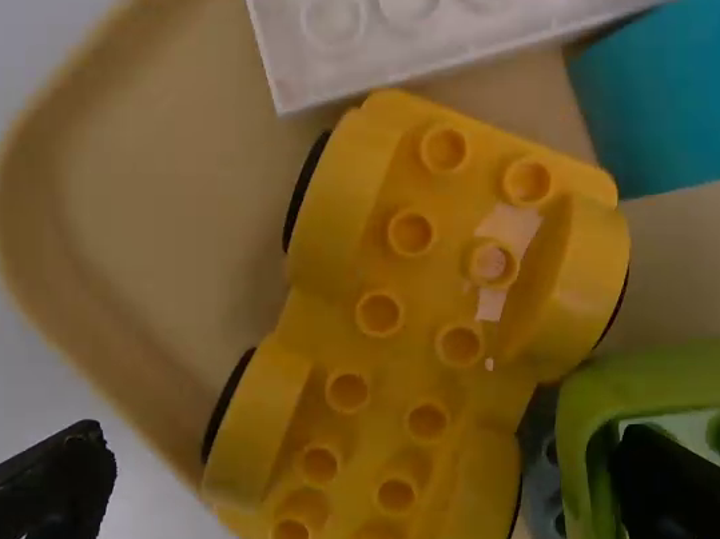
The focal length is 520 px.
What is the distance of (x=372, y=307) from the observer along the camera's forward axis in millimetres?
99

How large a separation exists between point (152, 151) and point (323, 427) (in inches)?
2.91

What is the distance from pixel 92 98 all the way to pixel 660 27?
117 mm

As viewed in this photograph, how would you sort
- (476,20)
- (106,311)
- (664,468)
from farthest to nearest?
(106,311), (476,20), (664,468)

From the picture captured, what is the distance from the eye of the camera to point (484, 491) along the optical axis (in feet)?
0.316

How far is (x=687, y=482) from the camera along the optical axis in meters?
0.074

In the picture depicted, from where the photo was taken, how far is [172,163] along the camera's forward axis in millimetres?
121

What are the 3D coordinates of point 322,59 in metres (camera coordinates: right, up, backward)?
(-0.008, 0.043, -0.106)

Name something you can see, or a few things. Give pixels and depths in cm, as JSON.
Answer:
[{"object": "blue block", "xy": [675, 91], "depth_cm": 9.4}, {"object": "hollow green block", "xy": [581, 472], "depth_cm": 8.5}]

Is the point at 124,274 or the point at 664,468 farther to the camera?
the point at 124,274

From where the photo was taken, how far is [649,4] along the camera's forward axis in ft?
0.332

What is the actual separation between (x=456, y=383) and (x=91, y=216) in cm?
9.2

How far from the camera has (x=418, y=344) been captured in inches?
3.95

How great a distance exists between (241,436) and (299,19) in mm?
83

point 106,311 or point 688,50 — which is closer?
point 688,50

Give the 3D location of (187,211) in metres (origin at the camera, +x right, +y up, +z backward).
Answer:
(-0.041, 0.014, -0.122)

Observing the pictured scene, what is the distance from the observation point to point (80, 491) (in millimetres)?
85

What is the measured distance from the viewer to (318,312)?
0.102 m
